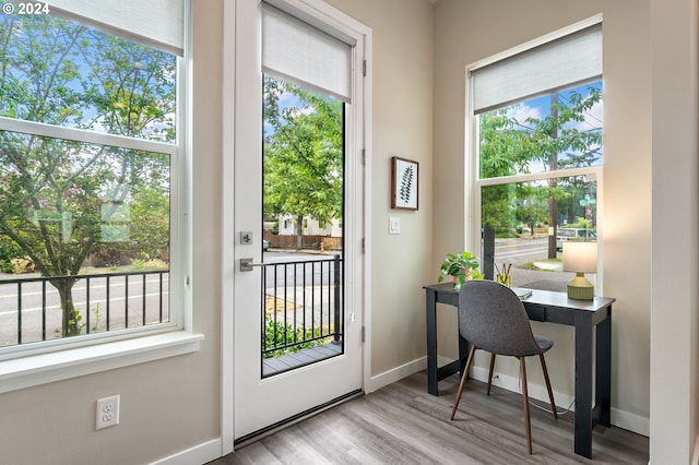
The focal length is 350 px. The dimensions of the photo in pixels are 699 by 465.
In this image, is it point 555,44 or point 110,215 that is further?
point 555,44

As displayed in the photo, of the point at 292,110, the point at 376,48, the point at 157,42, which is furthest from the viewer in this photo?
the point at 376,48

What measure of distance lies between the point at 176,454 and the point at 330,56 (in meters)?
2.42

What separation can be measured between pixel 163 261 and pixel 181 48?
104 cm

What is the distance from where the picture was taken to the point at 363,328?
8.25 feet

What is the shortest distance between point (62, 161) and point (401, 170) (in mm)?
2063

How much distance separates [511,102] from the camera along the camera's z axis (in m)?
2.60

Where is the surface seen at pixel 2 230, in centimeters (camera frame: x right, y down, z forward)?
(-132, -1, 133)

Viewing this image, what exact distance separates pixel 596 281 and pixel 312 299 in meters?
1.83

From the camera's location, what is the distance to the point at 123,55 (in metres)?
1.59

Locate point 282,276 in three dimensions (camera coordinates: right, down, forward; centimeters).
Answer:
(-42, 27, 217)

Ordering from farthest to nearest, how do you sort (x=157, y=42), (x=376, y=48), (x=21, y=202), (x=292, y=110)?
(x=376, y=48) → (x=292, y=110) → (x=157, y=42) → (x=21, y=202)

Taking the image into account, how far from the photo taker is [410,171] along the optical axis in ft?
9.25

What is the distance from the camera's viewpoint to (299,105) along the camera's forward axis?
7.28 feet

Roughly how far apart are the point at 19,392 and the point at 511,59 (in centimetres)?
334

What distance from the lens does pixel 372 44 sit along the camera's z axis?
101 inches

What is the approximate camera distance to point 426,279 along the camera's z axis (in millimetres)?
3039

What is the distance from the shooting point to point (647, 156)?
6.55 ft

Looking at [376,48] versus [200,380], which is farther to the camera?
[376,48]

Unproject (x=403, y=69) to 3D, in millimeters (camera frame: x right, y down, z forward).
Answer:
(430, -1298, 2781)

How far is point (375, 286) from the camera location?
8.55 feet

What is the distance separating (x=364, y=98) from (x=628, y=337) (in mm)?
2248

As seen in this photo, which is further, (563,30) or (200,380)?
(563,30)
